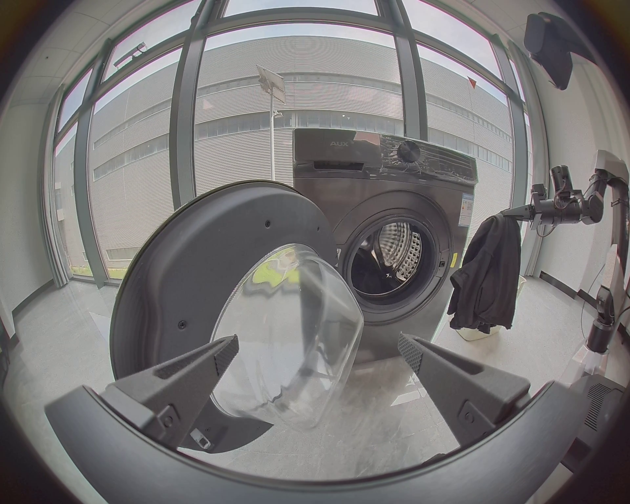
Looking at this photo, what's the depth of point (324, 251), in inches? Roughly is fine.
I'd say 14 in.

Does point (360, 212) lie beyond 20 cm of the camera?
Yes.

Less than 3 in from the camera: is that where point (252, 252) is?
No.

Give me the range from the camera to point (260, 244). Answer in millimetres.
It's roughly 185 mm from the lens.

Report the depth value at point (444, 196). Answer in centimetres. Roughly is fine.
Close to 42 cm.

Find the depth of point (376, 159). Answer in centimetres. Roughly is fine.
Around 37 cm.

